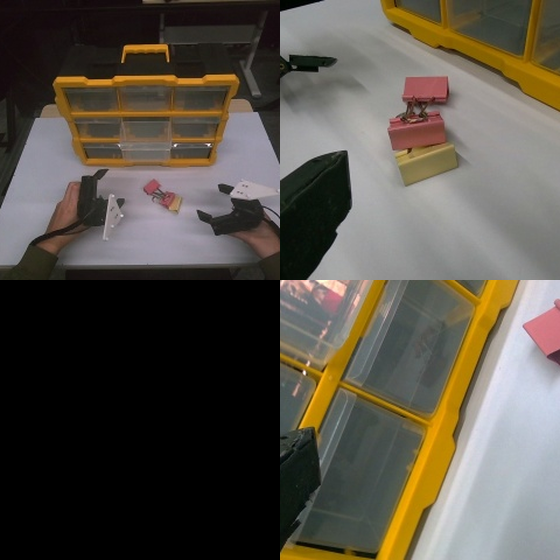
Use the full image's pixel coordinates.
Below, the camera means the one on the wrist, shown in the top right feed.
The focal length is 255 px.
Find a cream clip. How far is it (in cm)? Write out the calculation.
Position in the image: (427, 162)
Opposite edges: (399, 170), (455, 151)
Size in pixels = sqrt((455 - 399)^2 + (170 - 151)^2) = 59 px
Real size: about 4.2 cm
Depth = focal length * real size / size in pixels = 255 * 4.2 / 59 = 18.2 cm
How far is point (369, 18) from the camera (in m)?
0.429
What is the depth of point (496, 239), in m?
0.151
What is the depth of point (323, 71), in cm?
31.2
